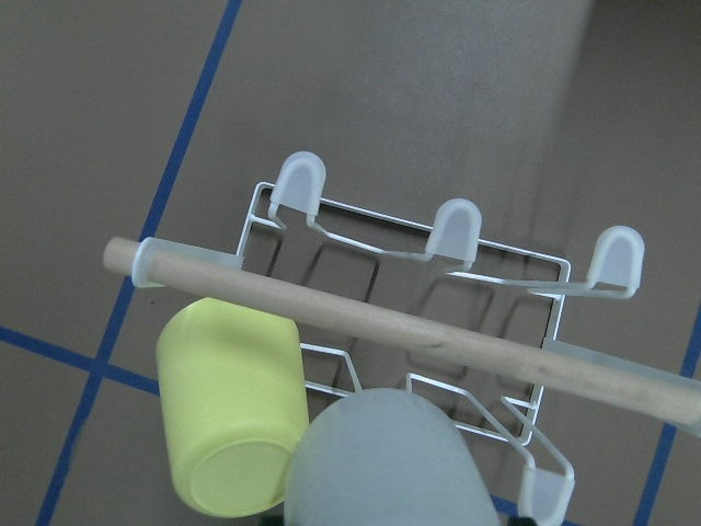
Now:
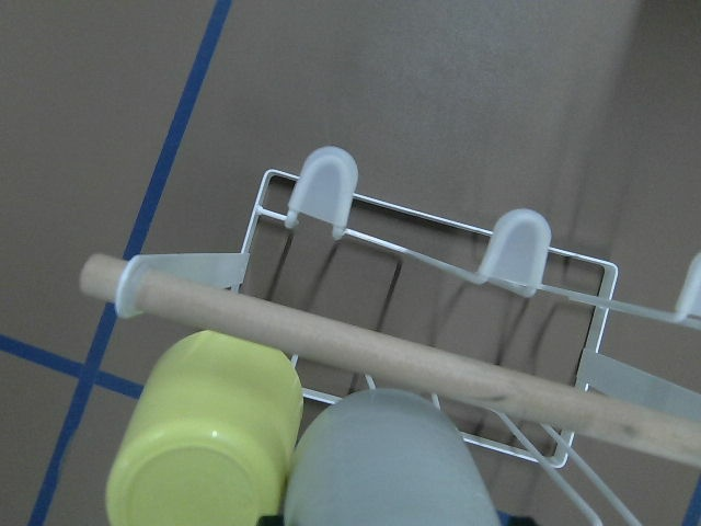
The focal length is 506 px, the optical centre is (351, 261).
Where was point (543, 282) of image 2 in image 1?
[503, 276]
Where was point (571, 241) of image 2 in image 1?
[529, 242]
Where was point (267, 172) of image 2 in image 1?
[259, 184]
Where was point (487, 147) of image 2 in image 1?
[453, 160]
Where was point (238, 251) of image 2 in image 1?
[233, 253]
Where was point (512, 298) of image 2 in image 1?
[479, 293]
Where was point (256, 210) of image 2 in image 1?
[249, 218]
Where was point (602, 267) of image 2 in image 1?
[558, 265]
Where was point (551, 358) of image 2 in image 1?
hidden
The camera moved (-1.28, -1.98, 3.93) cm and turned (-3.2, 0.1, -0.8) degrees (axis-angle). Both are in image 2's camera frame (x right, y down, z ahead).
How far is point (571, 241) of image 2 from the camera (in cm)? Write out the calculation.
In image 1: (529, 242)
Lens distortion: small
Without the rotation = (529, 242) rotated by (3.2, -0.1, 0.8) degrees = (529, 216)
Shift in x = 529 − 571 = -42 px
Pixels from centre = 529 − 351 = 178 px
Depth = (focal length × move right − pixels from centre × move ahead) / shift = (506 × (-1.28) − 178 × 3.93) / (-42) = (-647.68 − 699.54) / (-42) = -1347.22 / (-42) = 32.1 cm
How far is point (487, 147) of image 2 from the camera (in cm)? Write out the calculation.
In image 1: (453, 160)
Lens distortion: small
Without the rotation = (453, 160) rotated by (3.2, -0.1, 0.8) degrees = (455, 132)
Shift in x = 455 − 487 = -32 px
Pixels from centre = 455 − 351 = 104 px
Depth = (focal length × move right − pixels from centre × move ahead) / shift = (506 × (-1.28) − 104 × 3.93) / (-32) = (-647.68 − 408.72) / (-32) = -1056.4 / (-32) = 33.0 cm
